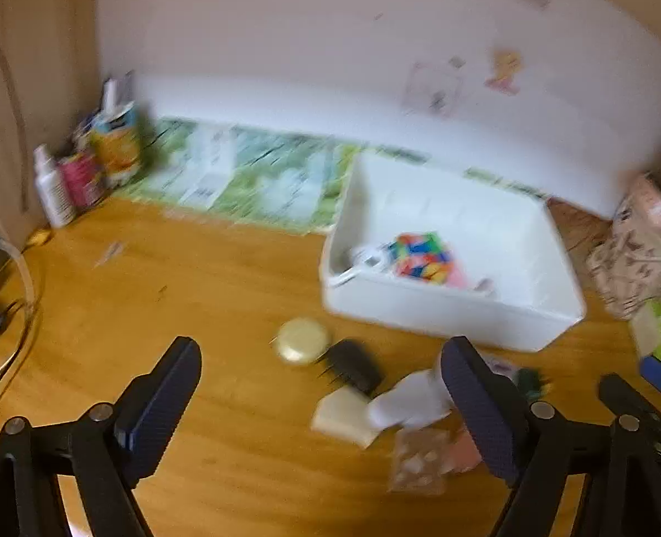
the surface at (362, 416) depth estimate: 280 mm.
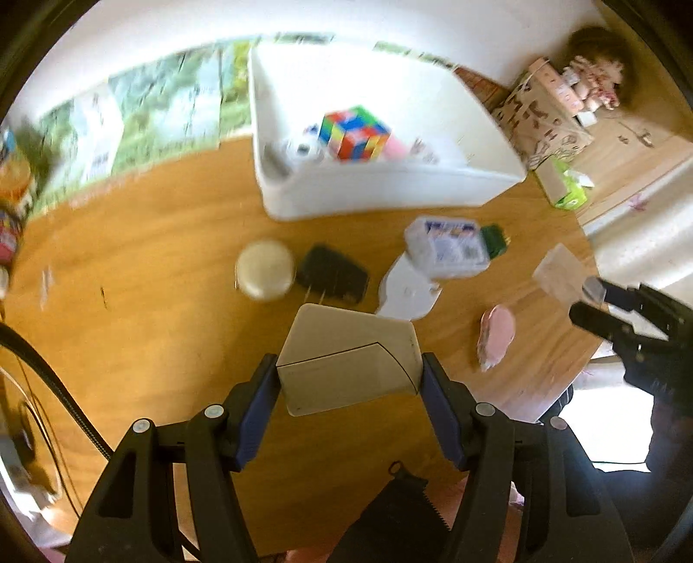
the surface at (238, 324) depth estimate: 218 mm.
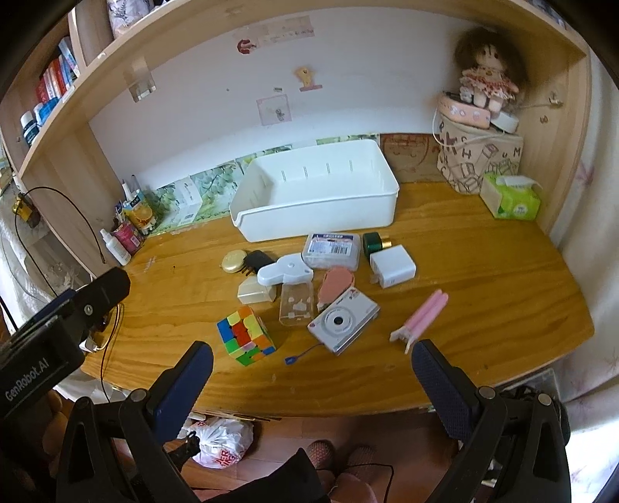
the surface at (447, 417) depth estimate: 67 mm.
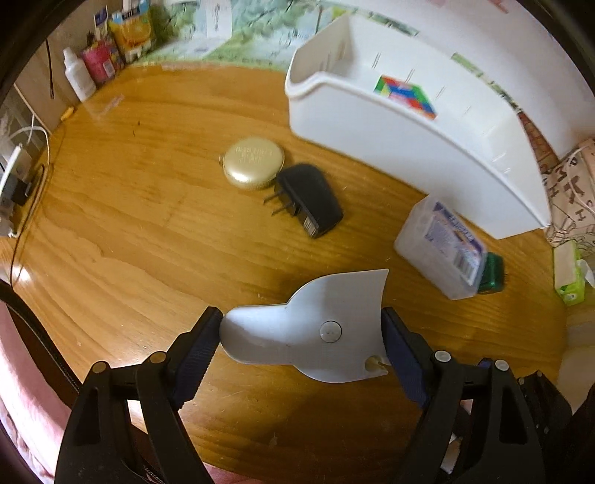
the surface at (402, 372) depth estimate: 75 mm.
